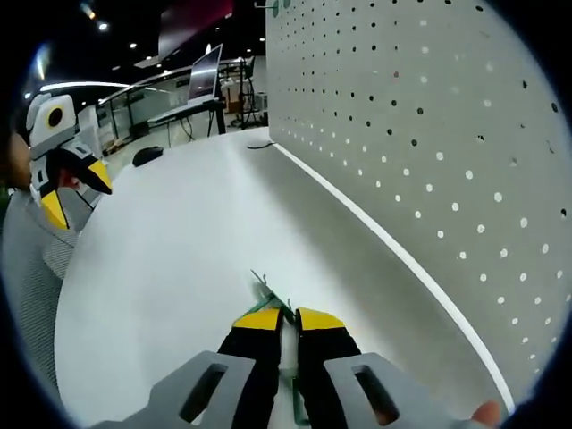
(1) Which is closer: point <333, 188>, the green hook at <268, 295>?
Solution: The nearer one is the green hook at <268, 295>.
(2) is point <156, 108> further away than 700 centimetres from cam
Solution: No
